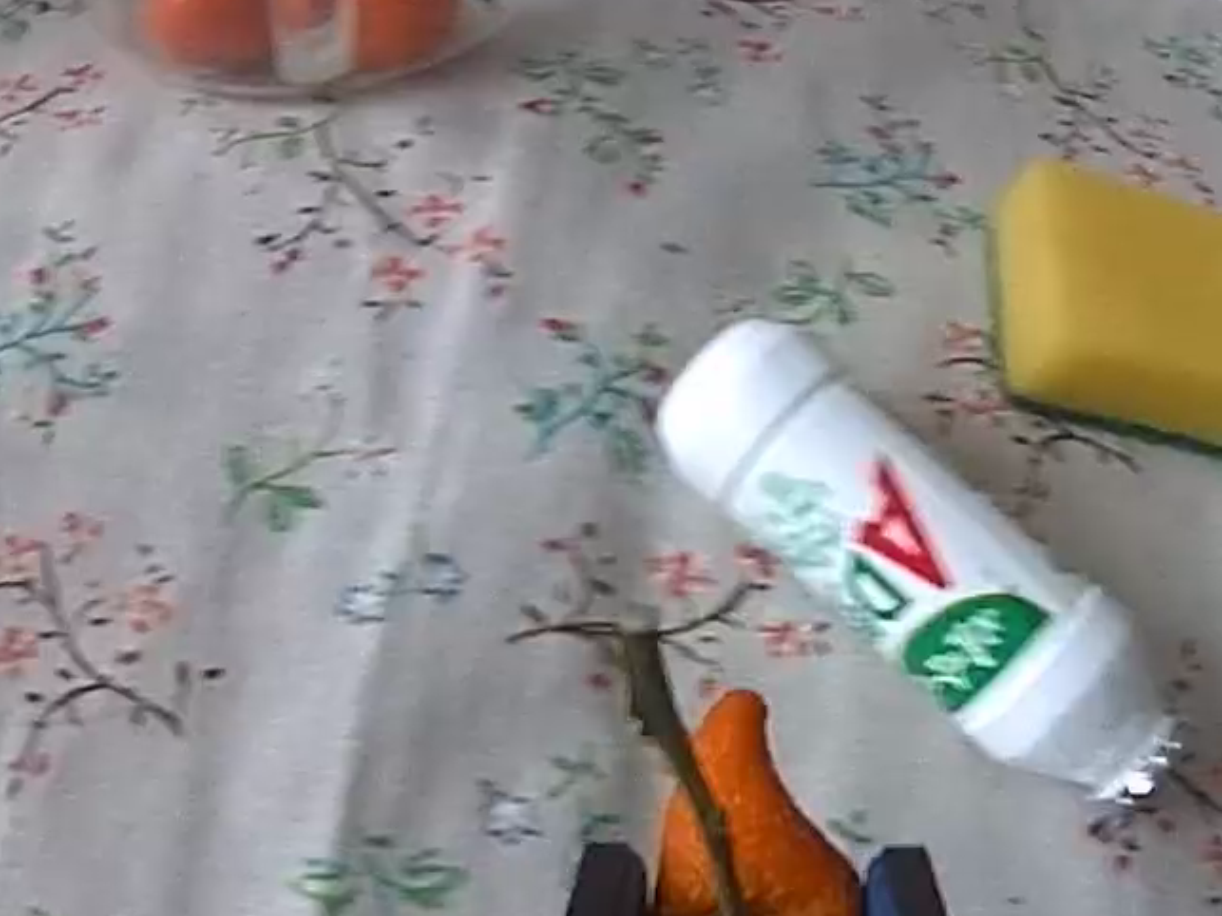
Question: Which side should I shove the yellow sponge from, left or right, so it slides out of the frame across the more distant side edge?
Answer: Right.

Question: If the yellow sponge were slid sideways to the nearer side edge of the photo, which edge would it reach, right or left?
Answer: Right.

